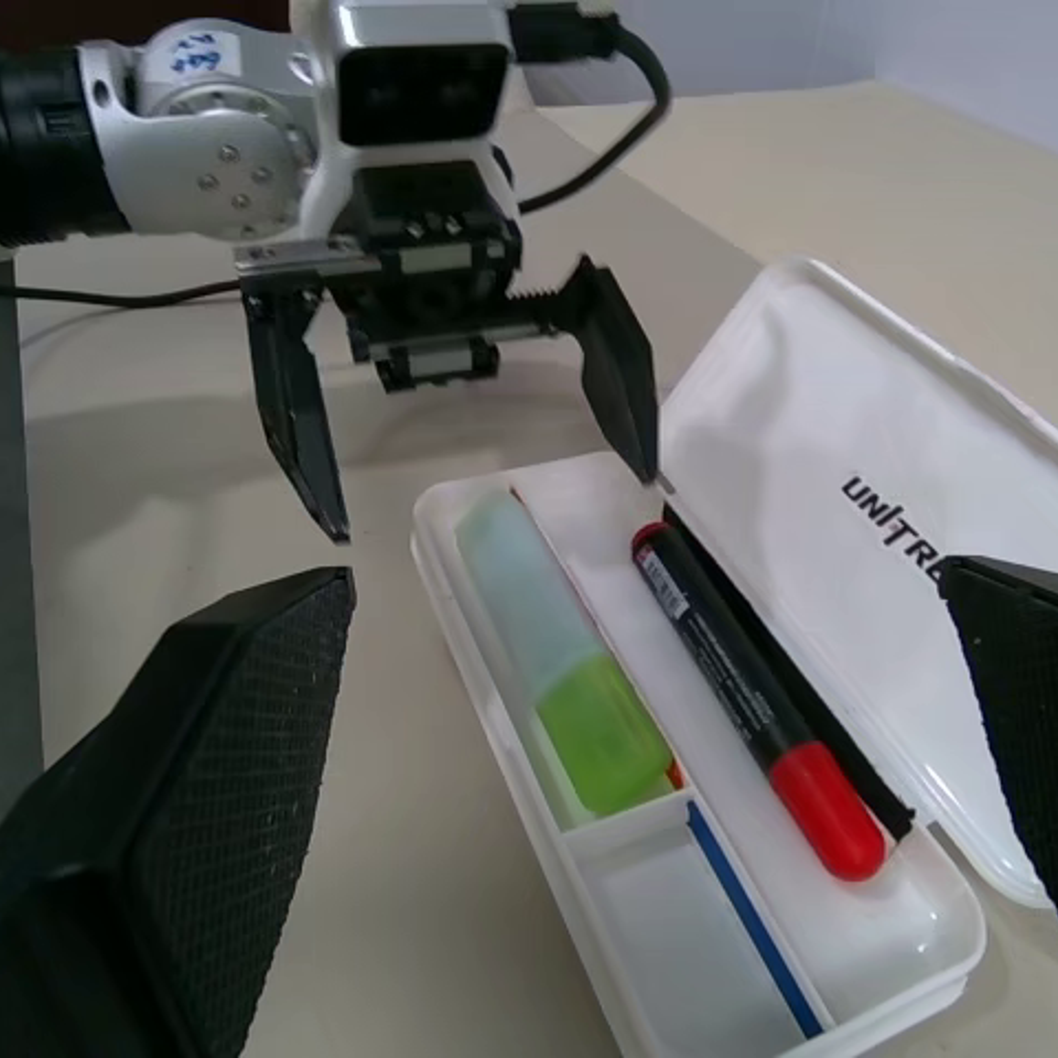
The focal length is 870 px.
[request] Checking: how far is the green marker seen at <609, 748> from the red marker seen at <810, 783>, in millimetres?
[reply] Estimated: 54 millimetres.
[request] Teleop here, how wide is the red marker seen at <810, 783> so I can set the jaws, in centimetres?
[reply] Something like 1.6 centimetres.
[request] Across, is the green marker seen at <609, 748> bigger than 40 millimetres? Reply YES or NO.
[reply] NO.
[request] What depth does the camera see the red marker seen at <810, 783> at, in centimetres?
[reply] I'd estimate 22.5 centimetres.
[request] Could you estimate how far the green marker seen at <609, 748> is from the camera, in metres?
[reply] Its depth is about 0.238 metres.
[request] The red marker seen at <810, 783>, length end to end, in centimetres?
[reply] About 12.5 centimetres.
